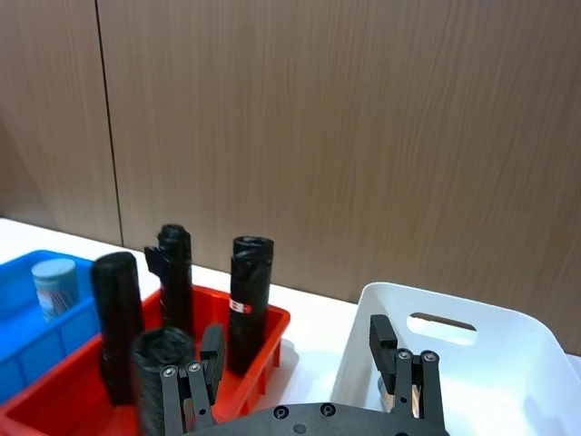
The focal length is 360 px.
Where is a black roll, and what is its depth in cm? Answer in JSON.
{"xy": [252, 250], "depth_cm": 38.7}
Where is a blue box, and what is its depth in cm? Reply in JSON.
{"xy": [34, 344], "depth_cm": 36.5}
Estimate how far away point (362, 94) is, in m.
0.489
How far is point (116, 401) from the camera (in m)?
0.369
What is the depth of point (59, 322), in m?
0.391
